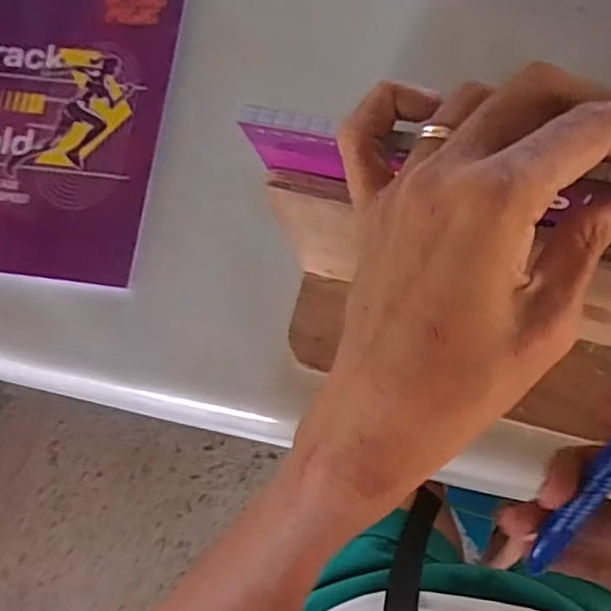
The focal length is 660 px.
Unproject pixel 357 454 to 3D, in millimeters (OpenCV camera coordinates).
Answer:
(16, 46, 199)

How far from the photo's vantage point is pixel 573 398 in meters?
0.340

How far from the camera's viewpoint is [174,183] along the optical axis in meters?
0.404

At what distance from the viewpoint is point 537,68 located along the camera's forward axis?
20.6 centimetres

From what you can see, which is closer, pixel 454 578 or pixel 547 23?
pixel 547 23

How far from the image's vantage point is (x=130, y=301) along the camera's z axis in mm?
392

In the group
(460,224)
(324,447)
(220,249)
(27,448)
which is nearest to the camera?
(460,224)

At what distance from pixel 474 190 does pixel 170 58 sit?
0.289 meters

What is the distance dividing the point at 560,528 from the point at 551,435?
0.330 feet

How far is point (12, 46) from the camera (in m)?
0.437

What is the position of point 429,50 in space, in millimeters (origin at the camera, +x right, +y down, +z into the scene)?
(75, -148, 411)

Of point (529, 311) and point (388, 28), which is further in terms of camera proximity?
point (388, 28)

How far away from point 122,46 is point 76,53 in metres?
0.029

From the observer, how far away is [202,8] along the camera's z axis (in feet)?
1.393

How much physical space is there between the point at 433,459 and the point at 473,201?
0.077 metres

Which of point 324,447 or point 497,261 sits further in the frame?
point 324,447

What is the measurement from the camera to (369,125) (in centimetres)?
22.2

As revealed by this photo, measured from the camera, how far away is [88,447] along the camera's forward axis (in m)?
1.158

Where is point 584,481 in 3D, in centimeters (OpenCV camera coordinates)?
(10.6, 6.7, 23.9)

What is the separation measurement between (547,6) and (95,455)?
1.003 meters

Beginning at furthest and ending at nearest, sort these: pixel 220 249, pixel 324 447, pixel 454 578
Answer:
pixel 454 578, pixel 220 249, pixel 324 447

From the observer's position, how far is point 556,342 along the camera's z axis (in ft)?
0.651

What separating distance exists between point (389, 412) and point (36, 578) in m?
1.128
